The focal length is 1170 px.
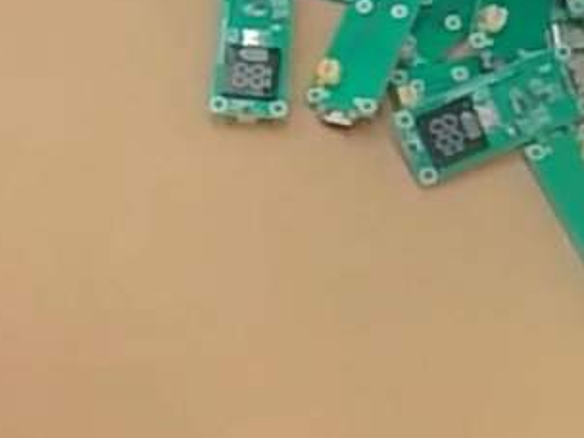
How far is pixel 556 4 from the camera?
29.4 cm

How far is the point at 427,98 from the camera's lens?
285 mm

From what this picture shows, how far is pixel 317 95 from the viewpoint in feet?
0.949

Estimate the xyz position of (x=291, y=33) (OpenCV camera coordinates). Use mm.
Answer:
(0, -47, 294)

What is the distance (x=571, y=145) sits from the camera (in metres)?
0.284

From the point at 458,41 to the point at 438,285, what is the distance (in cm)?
6.4

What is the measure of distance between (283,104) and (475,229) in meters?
0.056

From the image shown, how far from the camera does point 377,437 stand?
0.276m

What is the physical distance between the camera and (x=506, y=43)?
291mm

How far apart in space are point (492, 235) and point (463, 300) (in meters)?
0.017

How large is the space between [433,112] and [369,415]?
7.4 cm

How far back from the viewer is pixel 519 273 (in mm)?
279

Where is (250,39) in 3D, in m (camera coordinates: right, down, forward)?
(-0.010, -0.045, 0.292)

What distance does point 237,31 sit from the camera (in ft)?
0.958

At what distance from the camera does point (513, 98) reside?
11.17 inches

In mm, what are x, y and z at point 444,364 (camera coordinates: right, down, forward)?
(36, 34, 277)
